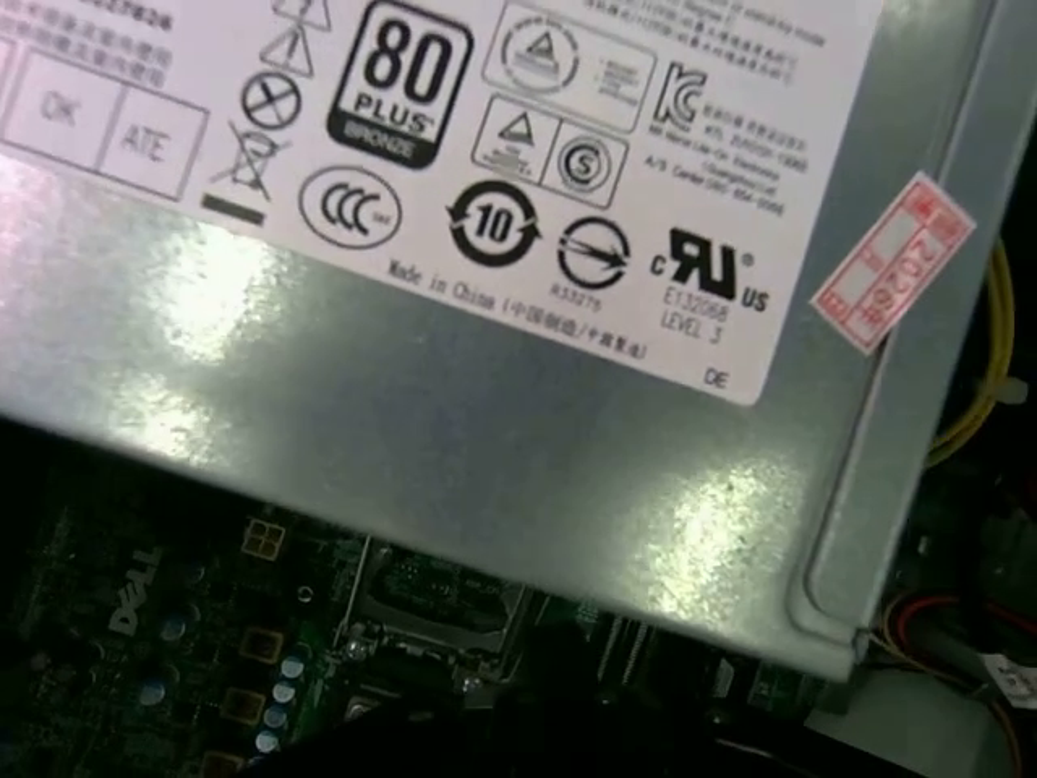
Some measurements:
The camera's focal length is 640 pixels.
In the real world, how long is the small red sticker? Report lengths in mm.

15 mm.

